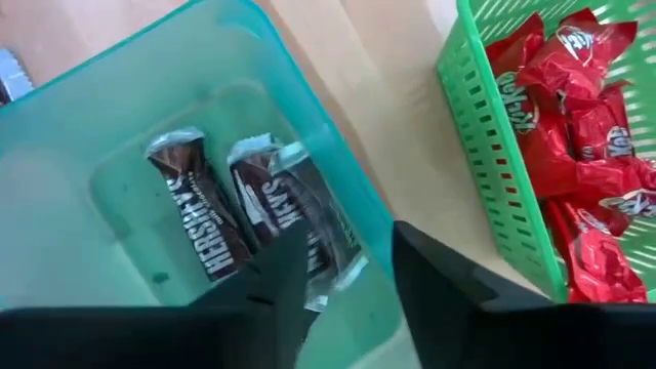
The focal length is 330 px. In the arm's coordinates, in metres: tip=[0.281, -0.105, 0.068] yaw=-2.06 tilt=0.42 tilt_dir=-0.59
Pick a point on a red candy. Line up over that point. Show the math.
Red candy: pixel (568, 67)
Going straight down, the gripper lands at: (342, 226)
Offset right in the image ≈ 0.097 m
Offset up in the image ≈ 0.072 m
Image right, in the arm's axes = (cos(yaw), sin(yaw)) = (cos(-2.06), sin(-2.06)) = (-0.470, -0.883)
Image up, in the arm's axes = (-sin(yaw), cos(yaw)) = (0.883, -0.470)
Move = offset right · image right + offset up · image up = 0.097 · (-0.470, -0.883) + 0.072 · (0.883, -0.470) = (0.018, -0.119) m
Goal = tip + move = (0.281, -0.105) + (0.018, -0.119) = (0.299, -0.224) m
Length of the move = √(0.018² + (-0.119)²) = 0.120 m
Lined up before the move (within 0.02 m)? 0.120 ≥ 0.02, so no
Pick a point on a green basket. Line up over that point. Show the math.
Green basket: pixel (490, 18)
Going straight down, the gripper lands at: (342, 226)
Offset right in the image ≈ 0.069 m
Offset up in the image ≈ 0.100 m
Image right, in the arm's axes = (cos(yaw), sin(yaw)) = (cos(-2.06), sin(-2.06)) = (-0.470, -0.883)
Image up, in the arm's axes = (-sin(yaw), cos(yaw)) = (0.883, -0.470)
Move = offset right · image right + offset up · image up = 0.069 · (-0.470, -0.883) + 0.100 · (0.883, -0.470) = (0.056, -0.108) m
Goal = tip + move = (0.281, -0.105) + (0.056, -0.108) = (0.337, -0.213) m
Length of the move = √(0.056² + (-0.108)²) = 0.122 m
Lined up before the move (within 0.02 m)? 0.122 ≥ 0.02, so no
